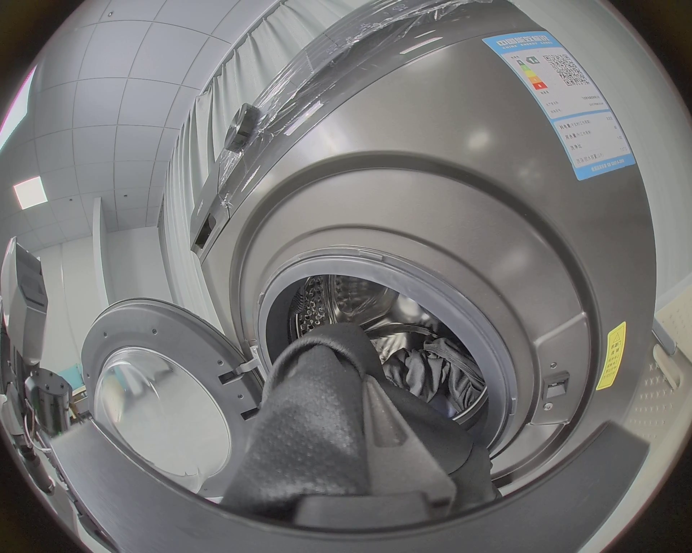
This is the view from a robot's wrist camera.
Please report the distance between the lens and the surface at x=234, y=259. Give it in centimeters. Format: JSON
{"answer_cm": 25.1}
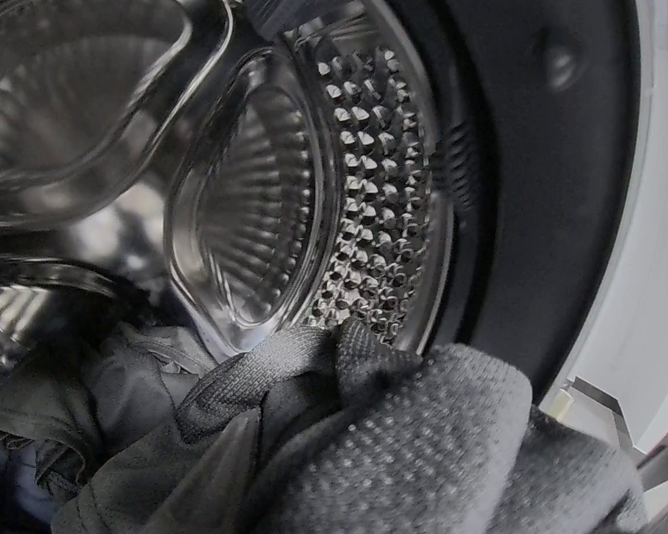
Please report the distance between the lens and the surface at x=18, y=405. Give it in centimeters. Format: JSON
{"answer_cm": 11.5}
